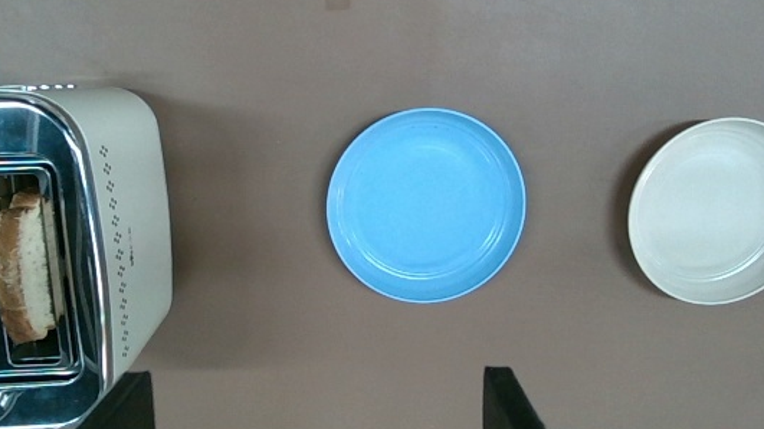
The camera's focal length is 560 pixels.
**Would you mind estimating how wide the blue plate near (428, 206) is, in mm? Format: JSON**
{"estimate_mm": 199}

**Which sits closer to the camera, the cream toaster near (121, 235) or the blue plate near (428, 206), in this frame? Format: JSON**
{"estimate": "cream toaster"}

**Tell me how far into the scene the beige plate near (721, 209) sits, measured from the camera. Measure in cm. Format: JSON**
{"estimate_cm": 57.3}

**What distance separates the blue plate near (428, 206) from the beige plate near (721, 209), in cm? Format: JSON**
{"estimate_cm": 30.6}

